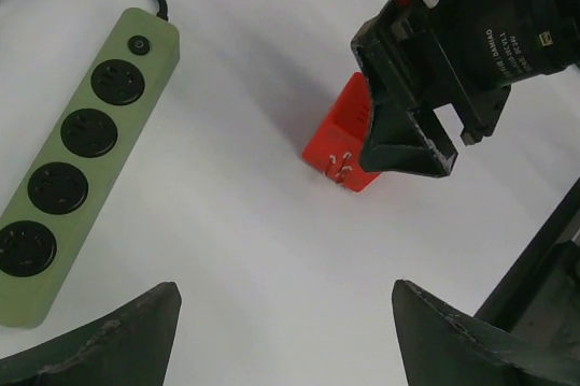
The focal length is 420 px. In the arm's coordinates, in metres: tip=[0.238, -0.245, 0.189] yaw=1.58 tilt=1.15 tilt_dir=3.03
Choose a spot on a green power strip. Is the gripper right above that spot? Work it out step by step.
Green power strip: pixel (13, 282)
Spot straight below the gripper: (227, 323)
Error right in the picture ≈ -0.136 m
Error up in the picture ≈ 0.021 m
Picture right, in the arm's axes = (cos(yaw), sin(yaw)) = (cos(1.58), sin(1.58)) = (-0.009, 1.000)
Picture up, in the arm's axes = (-sin(yaw), cos(yaw)) = (-1.000, -0.009)
Move = error right × picture right + error up × picture up = -0.136 × (-0.009, 1.000) + 0.021 × (-1.000, -0.009) = (-0.020, -0.136) m
New position = tip + move = (0.238, -0.245) + (-0.020, -0.136) = (0.218, -0.381) m
Distance to move = √((-0.020)² + (-0.136)²) = 0.137 m
Lined up (within 0.02 m)? 0.137 ≥ 0.02, so no
